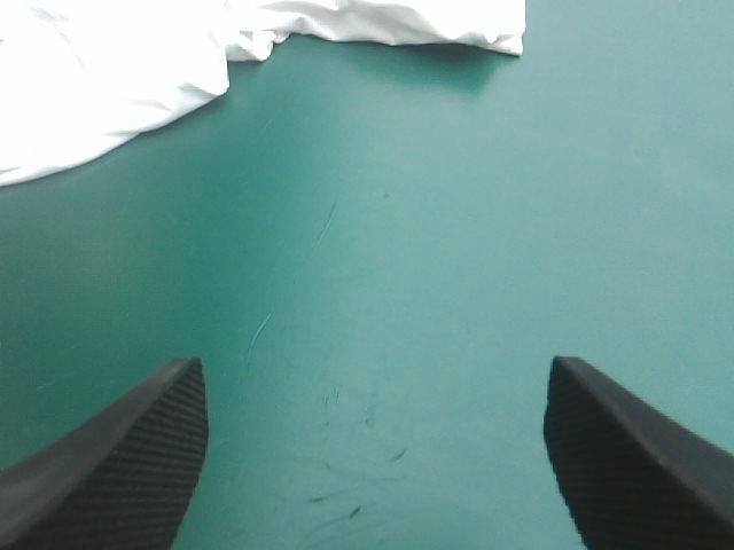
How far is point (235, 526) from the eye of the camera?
0.269 m

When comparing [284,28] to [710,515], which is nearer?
[710,515]

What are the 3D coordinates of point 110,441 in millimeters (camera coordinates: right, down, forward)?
(-38, 29, 85)

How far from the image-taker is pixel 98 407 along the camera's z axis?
298 millimetres

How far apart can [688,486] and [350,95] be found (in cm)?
36.9

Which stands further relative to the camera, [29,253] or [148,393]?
[29,253]

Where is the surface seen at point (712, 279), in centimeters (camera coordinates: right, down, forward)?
(19.9, 1.8, 32.9)

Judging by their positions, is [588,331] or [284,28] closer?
[588,331]

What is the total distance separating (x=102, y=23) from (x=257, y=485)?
326 mm

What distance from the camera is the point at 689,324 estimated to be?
316 mm

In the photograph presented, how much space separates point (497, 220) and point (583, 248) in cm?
5.3

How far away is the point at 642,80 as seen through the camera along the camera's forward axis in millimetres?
410

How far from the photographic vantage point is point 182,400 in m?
0.107

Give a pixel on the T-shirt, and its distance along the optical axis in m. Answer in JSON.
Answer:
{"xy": [103, 68], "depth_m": 0.391}

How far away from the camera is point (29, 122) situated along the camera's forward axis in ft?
1.224

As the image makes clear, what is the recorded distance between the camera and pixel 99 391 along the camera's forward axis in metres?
0.302

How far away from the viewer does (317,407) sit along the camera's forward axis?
29.5 cm

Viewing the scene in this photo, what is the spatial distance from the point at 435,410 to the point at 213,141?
232 mm
